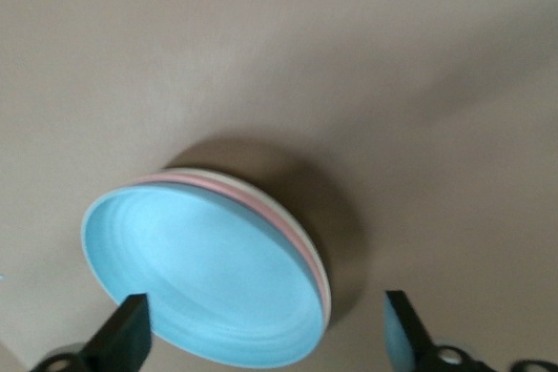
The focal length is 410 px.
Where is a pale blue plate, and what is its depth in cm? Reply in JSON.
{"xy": [231, 289], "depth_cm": 31.8}
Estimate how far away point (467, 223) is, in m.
0.259
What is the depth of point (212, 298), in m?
0.329
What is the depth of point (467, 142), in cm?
23.9
